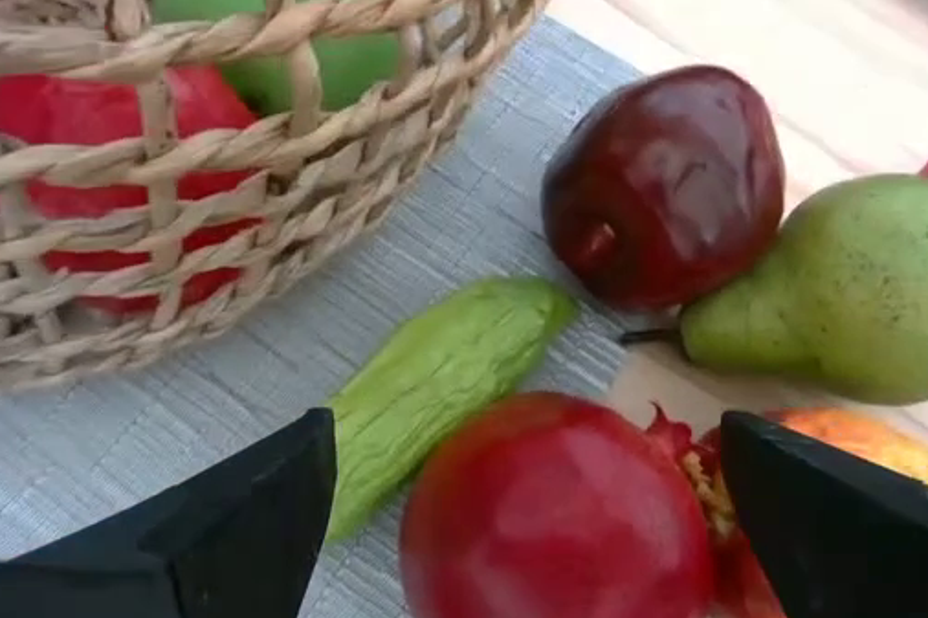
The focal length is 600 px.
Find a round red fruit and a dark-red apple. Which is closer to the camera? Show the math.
Round red fruit: pixel (560, 536), depth ≈ 13.5 cm
Dark-red apple: pixel (668, 180), depth ≈ 17.6 cm
Depths: 13.5 < 17.6
Closer to the camera: round red fruit
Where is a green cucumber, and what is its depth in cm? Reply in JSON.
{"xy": [433, 384], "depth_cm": 17.6}
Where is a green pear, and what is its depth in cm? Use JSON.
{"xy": [853, 292], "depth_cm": 17.5}
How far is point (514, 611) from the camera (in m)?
0.133
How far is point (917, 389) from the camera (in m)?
0.182
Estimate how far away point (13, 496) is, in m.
0.190
